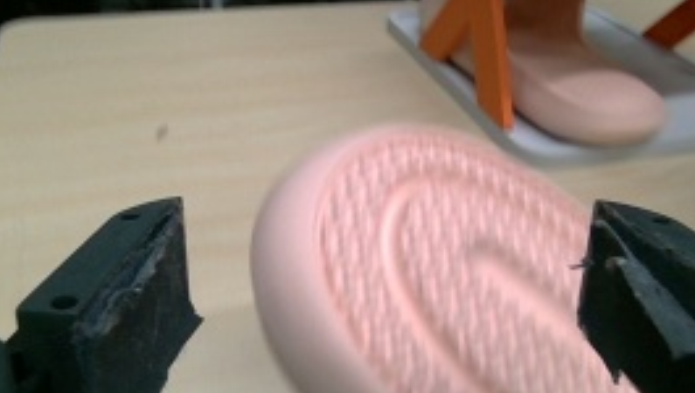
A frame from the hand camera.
Input: Which is nearer to the camera, would you say: the surface at (263,87) or the sole-up slipper seen at (462,326)? Answer in a sentence.
Output: Of the sole-up slipper seen at (462,326) and the surface at (263,87), the one nearer the lens is the sole-up slipper seen at (462,326).
Input: The surface at (664,292) is how far from the sole-up slipper seen at (462,326)? Use mm. Answer in a sentence.
Output: In the real scene, the sole-up slipper seen at (462,326) and the surface at (664,292) are separated by 62 mm, point to point.
Input: Estimate the camera's range to the surface at (664,292). Use mm. Answer in a sentence.
Output: The camera is separated from the surface at (664,292) by 81 mm.
Input: What's the depth to the surface at (329,129)? Use mm. Answer in a sentence.
Output: The distance from the camera to the surface at (329,129) comes out to 386 mm.
Input: So how far is the surface at (486,48) from the surface at (263,87)? Use mm. Answer in a sentence.
Output: Measured point to point, the surface at (486,48) and the surface at (263,87) are 163 mm apart.
Input: Are the camera and the surface at (135,318) less than 50 mm apart? (Y/N)
Output: N
